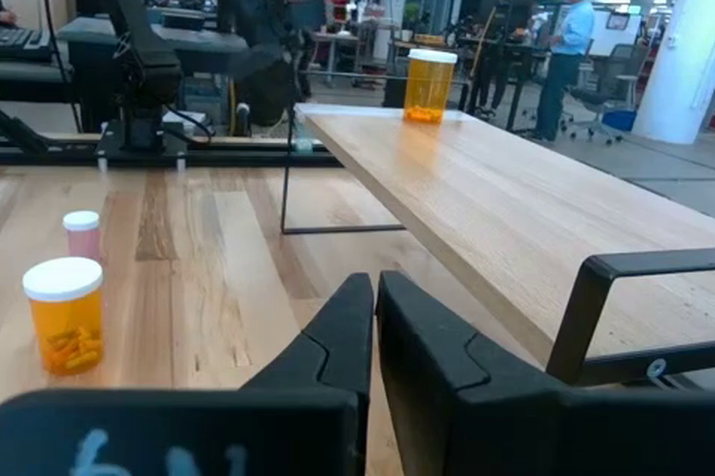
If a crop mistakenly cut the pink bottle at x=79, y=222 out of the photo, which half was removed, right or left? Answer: left
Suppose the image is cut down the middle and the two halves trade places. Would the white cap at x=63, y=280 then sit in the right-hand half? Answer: yes
